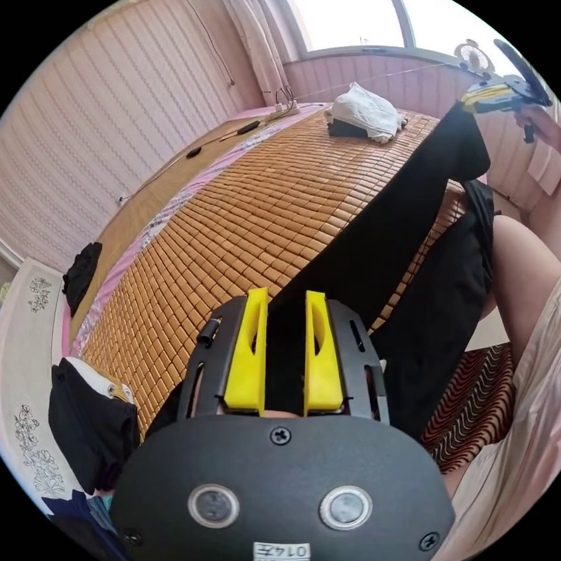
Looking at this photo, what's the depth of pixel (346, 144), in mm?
464 millimeters

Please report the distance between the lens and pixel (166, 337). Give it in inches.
12.7 inches

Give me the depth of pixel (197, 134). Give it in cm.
114.2 centimeters

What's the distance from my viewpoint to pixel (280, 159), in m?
0.511 meters

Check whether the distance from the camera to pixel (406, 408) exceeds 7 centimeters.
yes

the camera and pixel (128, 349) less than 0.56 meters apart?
yes

